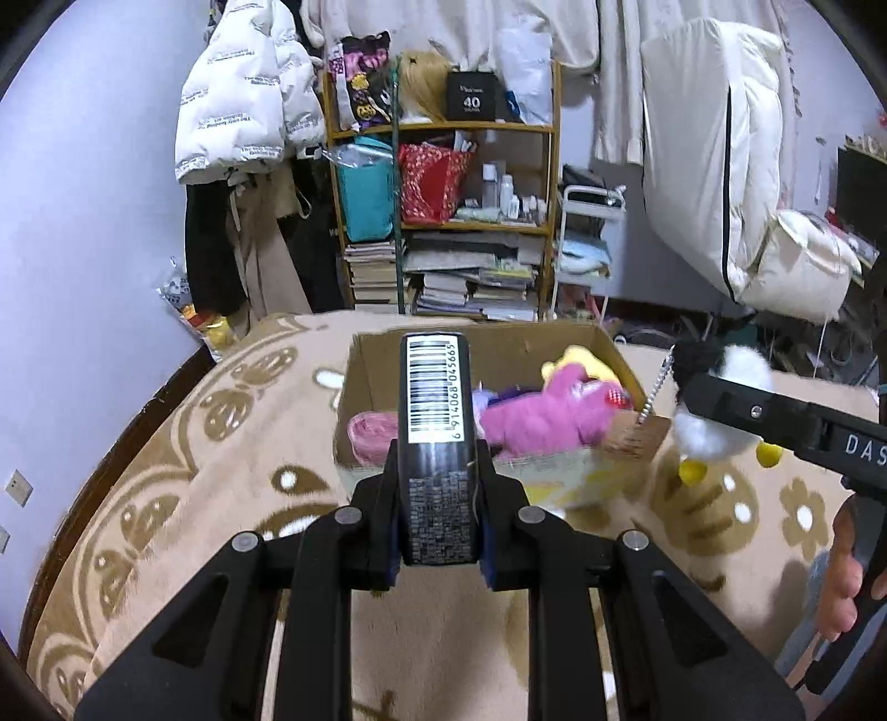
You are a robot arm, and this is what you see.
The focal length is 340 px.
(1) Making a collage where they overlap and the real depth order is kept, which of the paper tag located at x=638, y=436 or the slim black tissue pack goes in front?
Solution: The slim black tissue pack
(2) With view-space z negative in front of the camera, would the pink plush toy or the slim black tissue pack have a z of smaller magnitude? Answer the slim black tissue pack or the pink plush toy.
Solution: The slim black tissue pack
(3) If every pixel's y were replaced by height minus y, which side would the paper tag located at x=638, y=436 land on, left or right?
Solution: Right
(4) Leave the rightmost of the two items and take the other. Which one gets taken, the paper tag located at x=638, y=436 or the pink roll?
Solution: The pink roll
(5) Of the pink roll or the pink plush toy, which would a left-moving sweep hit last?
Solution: The pink roll
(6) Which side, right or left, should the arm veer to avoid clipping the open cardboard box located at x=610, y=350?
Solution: Left
